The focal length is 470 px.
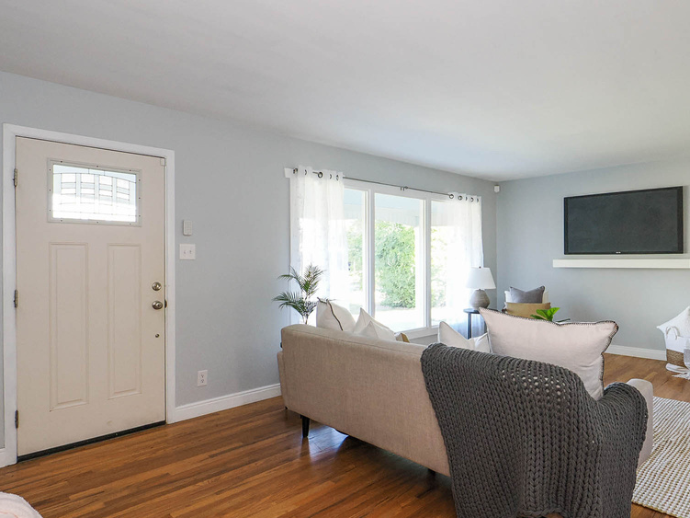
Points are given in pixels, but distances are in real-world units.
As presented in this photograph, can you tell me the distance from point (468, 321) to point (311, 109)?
364cm

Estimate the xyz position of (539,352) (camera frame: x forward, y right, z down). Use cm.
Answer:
(199, 86, 41)

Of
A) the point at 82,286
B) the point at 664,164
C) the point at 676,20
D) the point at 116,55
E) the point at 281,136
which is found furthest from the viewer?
the point at 664,164

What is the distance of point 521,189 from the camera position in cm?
656

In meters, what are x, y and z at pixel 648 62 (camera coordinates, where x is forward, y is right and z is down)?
(2.59, 1.77, -1.15)

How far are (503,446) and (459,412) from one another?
0.77 feet

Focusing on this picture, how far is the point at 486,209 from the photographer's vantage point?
6657 millimetres

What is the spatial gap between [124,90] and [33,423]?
2.24 m

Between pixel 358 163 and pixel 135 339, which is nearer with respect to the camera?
pixel 135 339

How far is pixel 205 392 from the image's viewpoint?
388cm

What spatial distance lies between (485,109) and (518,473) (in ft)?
8.61

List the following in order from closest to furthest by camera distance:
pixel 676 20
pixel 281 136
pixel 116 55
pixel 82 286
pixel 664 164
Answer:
pixel 676 20 → pixel 116 55 → pixel 82 286 → pixel 281 136 → pixel 664 164

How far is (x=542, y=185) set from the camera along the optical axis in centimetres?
631

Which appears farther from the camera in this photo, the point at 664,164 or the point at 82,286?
the point at 664,164

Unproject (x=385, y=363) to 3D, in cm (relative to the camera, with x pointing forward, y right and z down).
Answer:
(241, 22, 54)

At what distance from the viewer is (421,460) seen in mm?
2318

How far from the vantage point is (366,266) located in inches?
202

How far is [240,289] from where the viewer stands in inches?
160

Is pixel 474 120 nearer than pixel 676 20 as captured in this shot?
No

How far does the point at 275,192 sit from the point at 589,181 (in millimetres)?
4106

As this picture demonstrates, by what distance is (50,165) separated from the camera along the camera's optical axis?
3200 mm

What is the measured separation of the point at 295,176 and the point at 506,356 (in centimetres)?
292

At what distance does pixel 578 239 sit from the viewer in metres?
5.90
